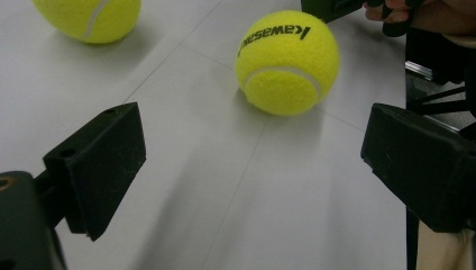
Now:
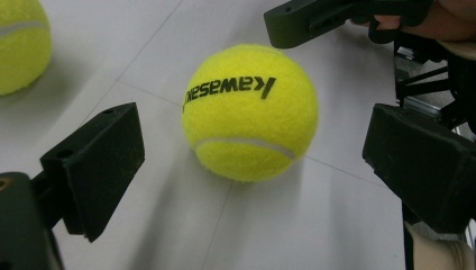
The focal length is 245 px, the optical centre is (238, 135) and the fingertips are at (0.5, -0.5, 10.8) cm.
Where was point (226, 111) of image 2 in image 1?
[274, 47]
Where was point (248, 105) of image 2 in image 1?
[290, 43]
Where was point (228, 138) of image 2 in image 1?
[274, 67]
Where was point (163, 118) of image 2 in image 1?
[214, 73]
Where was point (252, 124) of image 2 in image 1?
[292, 56]
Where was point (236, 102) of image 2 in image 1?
[282, 41]
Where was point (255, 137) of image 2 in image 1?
[294, 66]
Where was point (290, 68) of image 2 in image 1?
[320, 23]
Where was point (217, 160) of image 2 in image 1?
[263, 86]
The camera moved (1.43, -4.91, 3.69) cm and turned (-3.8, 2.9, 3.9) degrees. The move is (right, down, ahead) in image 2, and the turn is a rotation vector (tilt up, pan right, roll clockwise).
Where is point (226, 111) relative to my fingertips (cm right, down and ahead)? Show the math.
In image 1: (274, 47)
Lens distortion: small
Corrected for the turn = (274, 47) rotated by (3.8, -2.9, -3.9) degrees = (255, 27)
Parallax in y = 27 - 111 = -84 px
Pixels from centre = 27 - 135 = -108 px
Depth = (focal length * move down - pixels from centre * move ahead) / parallax = (245 * (-4.91) - (-108) * 3.69) / (-84) = (-1202.95 - (-398.52)) / (-84) = -804.43 / (-84) = 9.6 cm
Right of the camera = (x - centre x) * depth / focal length = (226 - 238) * 9.6 / 245 = -0.5 cm
Down from the camera = (y - centre y) * depth / focal length = (111 - 135) * 9.6 / 245 = -0.9 cm
Offset = (right, down, depth) - fingertips = (-0.5, -0.9, 9.6) - (0.5, -0.5, 10.8) = (-1.0, -0.4, -1.2) cm
Between the fingers? yes
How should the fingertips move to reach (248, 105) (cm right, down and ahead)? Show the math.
In image 1: (290, 43)
Lens distortion: small
Corrected for the turn = (290, 43) rotated by (3.8, -2.9, -3.9) degrees = (271, 22)
Parallax in y = 22 - 105 = -83 px
Pixels from centre = 22 - 135 = -113 px
Depth = (focal length * move down - pixels from centre * move ahead) / parallax = (245 * (-4.91) - (-113) * 3.69) / (-83) = (-1202.95 - (-416.97)) / (-83) = -785.98 / (-83) = 9.5 cm
Right of the camera = (x - centre x) * depth / focal length = (248 - 238) * 9.5 / 245 = 0.4 cm
Down from the camera = (y - centre y) * depth / focal length = (105 - 135) * 9.5 / 245 = -1.2 cm
Offset = (right, down, depth) - fingertips = (0.4, -1.2, 9.5) - (0.5, -0.5, 10.8) = (-0.1, -0.7, -1.3) cm
Between the fingers? maybe
